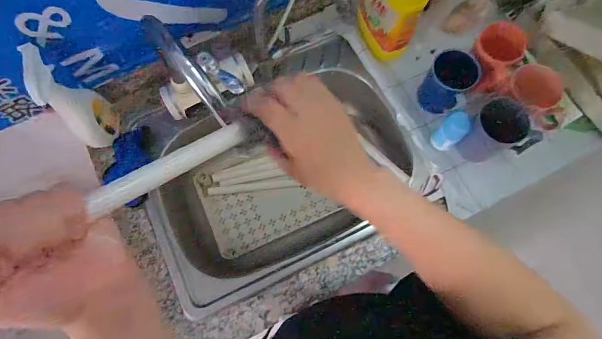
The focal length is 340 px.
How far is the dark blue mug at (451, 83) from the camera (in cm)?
64.0
